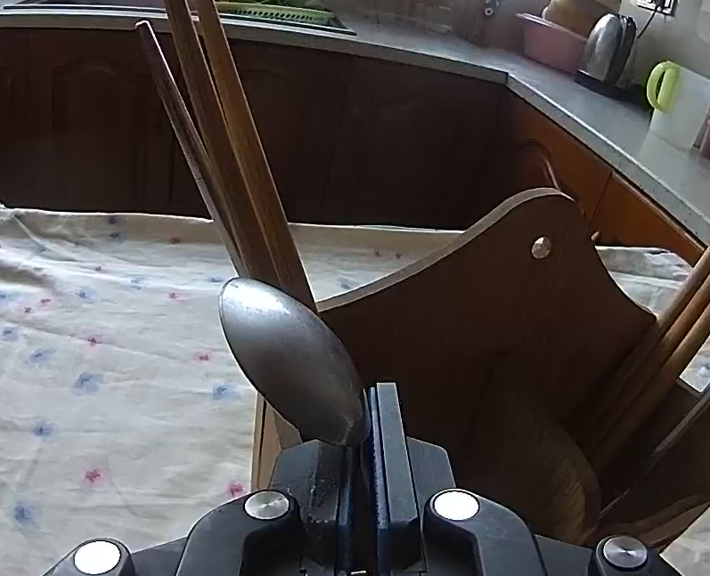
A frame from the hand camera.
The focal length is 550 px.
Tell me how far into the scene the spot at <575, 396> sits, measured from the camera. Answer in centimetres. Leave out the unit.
18.2

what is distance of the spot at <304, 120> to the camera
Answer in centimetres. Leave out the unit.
113.9

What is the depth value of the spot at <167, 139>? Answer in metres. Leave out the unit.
1.112

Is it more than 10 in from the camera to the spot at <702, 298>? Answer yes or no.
No.

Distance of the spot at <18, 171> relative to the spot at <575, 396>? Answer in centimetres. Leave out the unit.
126.9

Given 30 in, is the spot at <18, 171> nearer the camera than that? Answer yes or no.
No.

